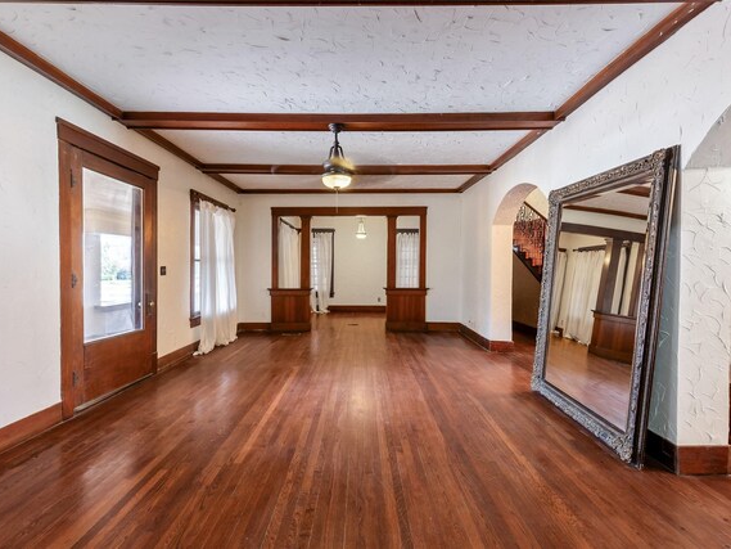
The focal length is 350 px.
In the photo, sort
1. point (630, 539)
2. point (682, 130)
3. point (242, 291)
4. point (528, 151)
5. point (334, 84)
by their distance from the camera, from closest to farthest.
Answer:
point (630, 539) → point (682, 130) → point (334, 84) → point (528, 151) → point (242, 291)

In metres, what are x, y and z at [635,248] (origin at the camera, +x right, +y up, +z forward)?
(1.88, 0.18, 2.46)

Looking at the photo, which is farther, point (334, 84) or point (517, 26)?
point (334, 84)

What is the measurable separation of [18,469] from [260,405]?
1.58m

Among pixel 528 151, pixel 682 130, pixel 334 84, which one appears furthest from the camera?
pixel 528 151

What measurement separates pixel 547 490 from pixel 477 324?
400cm

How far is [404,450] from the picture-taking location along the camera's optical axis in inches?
95.2

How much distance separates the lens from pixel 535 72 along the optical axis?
2.67 m

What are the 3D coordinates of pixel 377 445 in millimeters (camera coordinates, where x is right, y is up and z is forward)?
(80, -1216, 2484)

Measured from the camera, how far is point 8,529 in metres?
1.66

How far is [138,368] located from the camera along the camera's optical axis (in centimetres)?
375

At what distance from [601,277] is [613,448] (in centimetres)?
125

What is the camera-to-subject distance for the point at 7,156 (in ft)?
7.74

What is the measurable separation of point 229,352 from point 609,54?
531 cm

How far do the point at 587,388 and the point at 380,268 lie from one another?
7902 mm

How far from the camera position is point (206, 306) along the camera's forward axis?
516 centimetres

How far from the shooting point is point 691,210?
2.15 metres

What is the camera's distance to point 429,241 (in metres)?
6.91

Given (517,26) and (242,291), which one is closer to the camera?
(517,26)

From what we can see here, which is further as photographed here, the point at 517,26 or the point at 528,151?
the point at 528,151

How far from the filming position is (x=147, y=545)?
1568 mm

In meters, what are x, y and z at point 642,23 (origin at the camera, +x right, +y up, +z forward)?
(1.70, 1.53, 2.16)

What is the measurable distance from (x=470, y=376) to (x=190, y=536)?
10.6 ft
